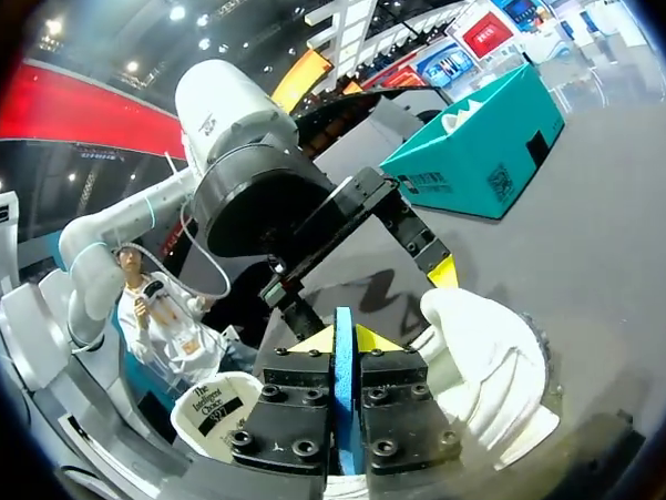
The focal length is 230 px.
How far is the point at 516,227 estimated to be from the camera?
0.230 m

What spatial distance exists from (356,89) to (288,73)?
2112mm

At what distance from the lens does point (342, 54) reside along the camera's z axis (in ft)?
18.298

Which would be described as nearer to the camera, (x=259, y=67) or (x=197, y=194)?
(x=197, y=194)

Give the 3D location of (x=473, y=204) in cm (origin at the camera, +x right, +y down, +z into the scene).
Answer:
(21.2, -6.8, 30.5)

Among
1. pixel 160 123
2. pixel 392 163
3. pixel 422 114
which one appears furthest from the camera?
pixel 160 123

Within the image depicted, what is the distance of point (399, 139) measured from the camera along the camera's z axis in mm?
2338

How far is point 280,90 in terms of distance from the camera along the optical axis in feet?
18.298

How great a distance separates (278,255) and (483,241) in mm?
263

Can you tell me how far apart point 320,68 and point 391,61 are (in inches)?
96.50

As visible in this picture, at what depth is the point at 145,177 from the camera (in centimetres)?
470.1

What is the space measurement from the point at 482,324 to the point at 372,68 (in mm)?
8235

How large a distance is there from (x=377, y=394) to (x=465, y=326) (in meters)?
0.043

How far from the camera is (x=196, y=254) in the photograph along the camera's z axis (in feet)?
8.597

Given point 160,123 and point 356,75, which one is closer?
point 160,123

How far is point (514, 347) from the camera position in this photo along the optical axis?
6.6 centimetres

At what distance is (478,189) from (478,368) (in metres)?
0.275

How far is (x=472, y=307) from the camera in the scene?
0.080m

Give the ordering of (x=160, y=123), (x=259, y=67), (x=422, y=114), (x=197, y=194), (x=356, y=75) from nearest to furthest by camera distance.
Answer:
(x=197, y=194) < (x=422, y=114) < (x=160, y=123) < (x=259, y=67) < (x=356, y=75)

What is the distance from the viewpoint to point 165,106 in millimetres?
3774

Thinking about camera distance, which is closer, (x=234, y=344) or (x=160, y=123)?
(x=234, y=344)

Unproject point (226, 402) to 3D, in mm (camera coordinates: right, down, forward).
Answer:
(-65, 92, 109)

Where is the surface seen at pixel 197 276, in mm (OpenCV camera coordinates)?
(-1703, 344, 2601)
